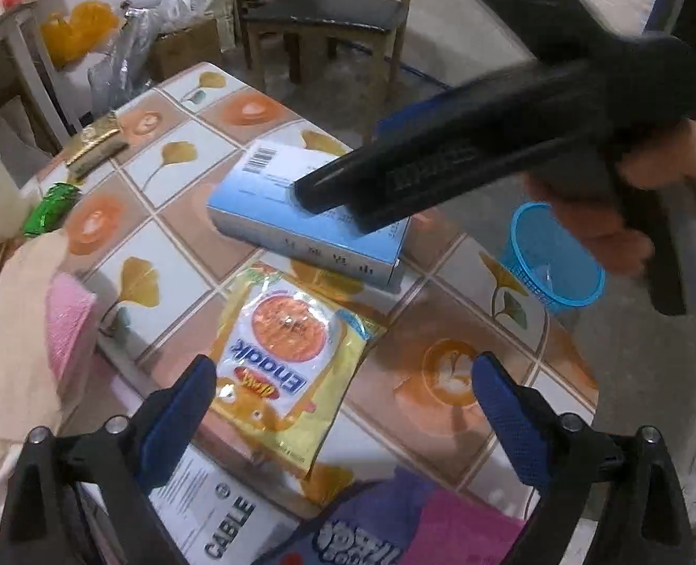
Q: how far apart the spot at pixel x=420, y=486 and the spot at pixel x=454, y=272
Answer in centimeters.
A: ~14.5 centimeters
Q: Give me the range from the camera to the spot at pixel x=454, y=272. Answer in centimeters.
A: ~21.9 centimeters
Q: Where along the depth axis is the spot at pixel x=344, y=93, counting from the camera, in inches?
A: ~42.8 inches
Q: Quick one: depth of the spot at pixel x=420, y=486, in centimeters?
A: ~12.2 centimeters
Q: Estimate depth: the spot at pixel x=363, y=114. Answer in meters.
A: ~1.026 meters
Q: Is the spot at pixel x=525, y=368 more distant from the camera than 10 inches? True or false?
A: false
